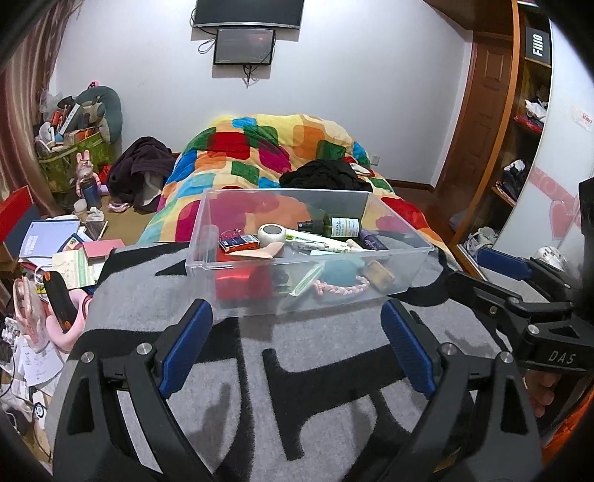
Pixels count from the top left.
please estimate depth for the dark green bottle at pixel (336, 227)
[A] 50.1 centimeters [B] 32.2 centimeters [C] 121.6 centimeters [D] 78.1 centimeters
Answer: B
If you measured straight from the dark green bottle at pixel (336, 227) to the colourful patchwork quilt at pixel (259, 148) with a ruler, what would you get?
[A] 120.3 centimeters [B] 60.3 centimeters [C] 15.2 centimeters [D] 30.3 centimeters
Answer: B
Which is more close to camera, the white tape roll at pixel (271, 234) or the teal jar at pixel (339, 271)?
[A] the teal jar [B] the white tape roll
Answer: A
Tell me the distance from the camera to the red box at pixel (233, 284).
[A] 18.2 centimeters [B] 10.0 centimeters
Answer: A
I want to know how far the colourful patchwork quilt at pixel (259, 148) is from the camera.
[A] 79.5 centimeters [B] 29.2 centimeters [C] 48.2 centimeters
Answer: A
Depth reading at the surface at (178, 258)?
[A] 12.6 centimeters [B] 56.0 centimeters [C] 26.5 centimeters
Answer: C
Estimate how far from the lens the black garment at pixel (323, 174) is.
[A] 120.7 centimeters [B] 303.2 centimeters [C] 76.1 centimeters [D] 191.3 centimeters
Answer: C
Tell me the distance from the camera to the surface at (469, 133).
[A] 441.9 centimeters [B] 221.4 centimeters [C] 156.7 centimeters [D] 312.8 centimeters
Answer: C
